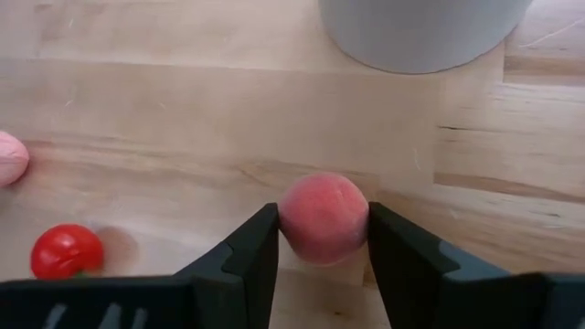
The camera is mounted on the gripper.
### What's the distance to the small red fruit located at [67, 251] from the camera position? A rough figure will do.
That's 127 millimetres.

### How wide is the small pink-red fruit located at [324, 217], for grasping purposes? A rough figure will do.
About 30 millimetres.

### Tell me the distance between the small pink-red fruit located at [324, 217] and the pale pink fruit located at [11, 157]. A rough figure will do.
175 millimetres

